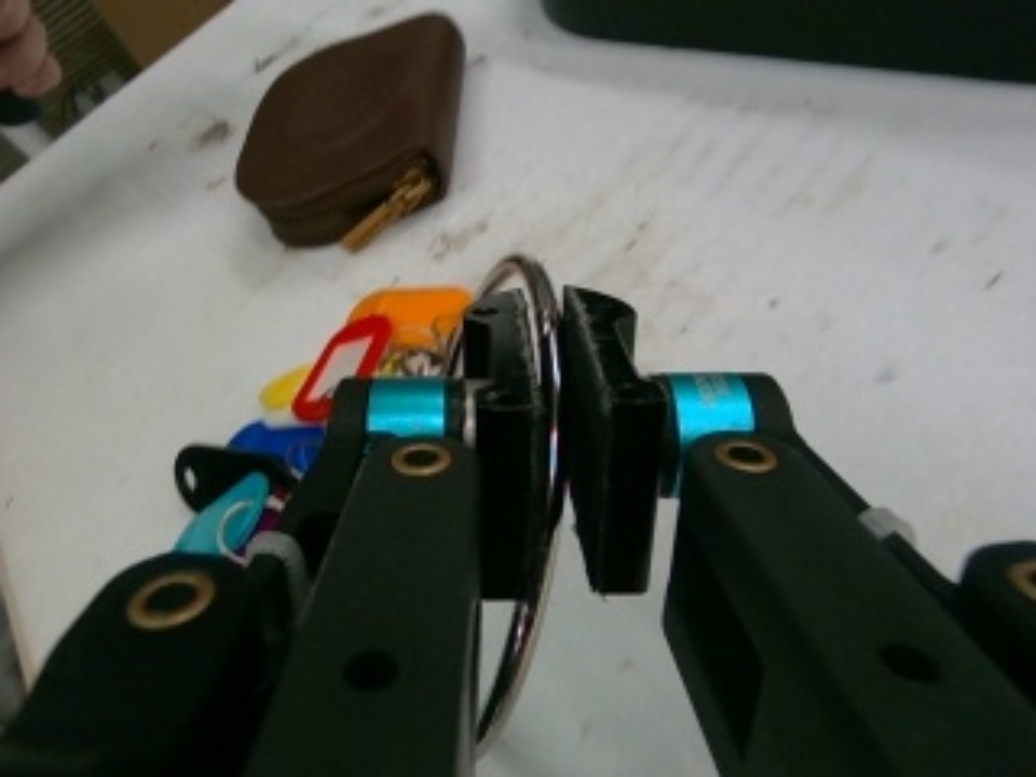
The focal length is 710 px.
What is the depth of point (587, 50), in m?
0.273
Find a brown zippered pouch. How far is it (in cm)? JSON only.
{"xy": [344, 160], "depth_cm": 24.6}
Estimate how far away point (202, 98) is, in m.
0.409
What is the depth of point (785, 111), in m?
0.208
